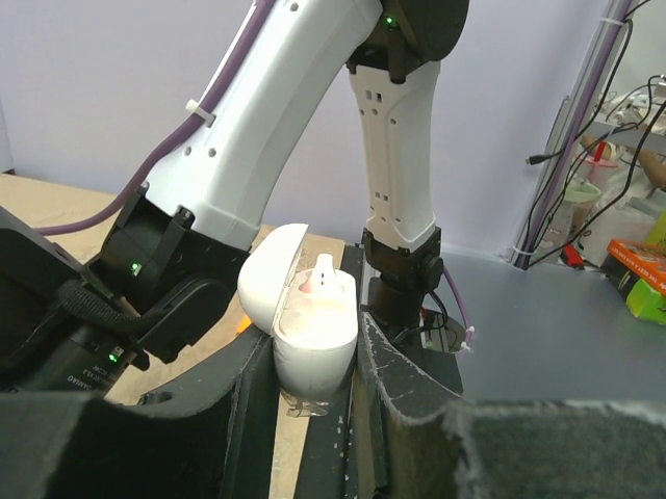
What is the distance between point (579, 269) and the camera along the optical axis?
80.7 centimetres

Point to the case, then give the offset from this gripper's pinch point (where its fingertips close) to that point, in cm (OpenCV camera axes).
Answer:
(315,333), offset (0.2, -0.3, -3.9)

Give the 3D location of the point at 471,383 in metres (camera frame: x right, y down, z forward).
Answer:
(0.153, 0.151, 0.468)

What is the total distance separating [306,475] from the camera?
34.3 centimetres

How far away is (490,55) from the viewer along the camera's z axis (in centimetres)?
64.4

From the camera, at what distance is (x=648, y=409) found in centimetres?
3.4

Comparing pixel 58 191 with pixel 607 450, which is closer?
pixel 607 450

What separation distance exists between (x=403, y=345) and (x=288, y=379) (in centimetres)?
40.6

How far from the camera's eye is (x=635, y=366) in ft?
1.805

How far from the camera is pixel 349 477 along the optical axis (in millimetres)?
347

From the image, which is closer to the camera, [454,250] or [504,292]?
[504,292]

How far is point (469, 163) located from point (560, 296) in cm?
27.9

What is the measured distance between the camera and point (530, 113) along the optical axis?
67.6 centimetres

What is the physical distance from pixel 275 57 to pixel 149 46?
23.86 inches

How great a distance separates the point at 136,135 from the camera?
0.765 meters

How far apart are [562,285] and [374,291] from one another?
40.6cm

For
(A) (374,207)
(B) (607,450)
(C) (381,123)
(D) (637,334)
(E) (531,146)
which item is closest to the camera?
(B) (607,450)

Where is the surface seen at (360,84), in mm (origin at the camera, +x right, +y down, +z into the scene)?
(17, -139, 334)
